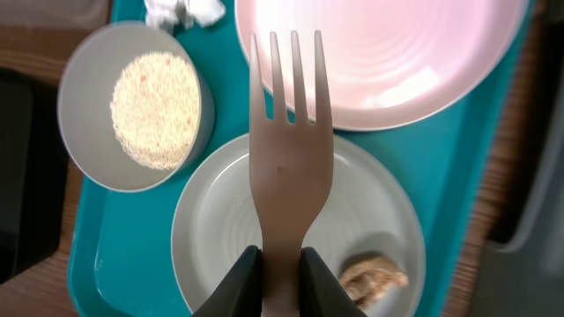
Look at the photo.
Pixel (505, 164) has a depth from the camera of 19.9 cm.
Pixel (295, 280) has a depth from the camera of 8.7 cm.
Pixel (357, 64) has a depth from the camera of 21.1 cm.
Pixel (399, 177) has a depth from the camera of 21.3 cm.
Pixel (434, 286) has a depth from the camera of 20.1 cm.
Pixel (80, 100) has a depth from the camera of 23.2 cm.
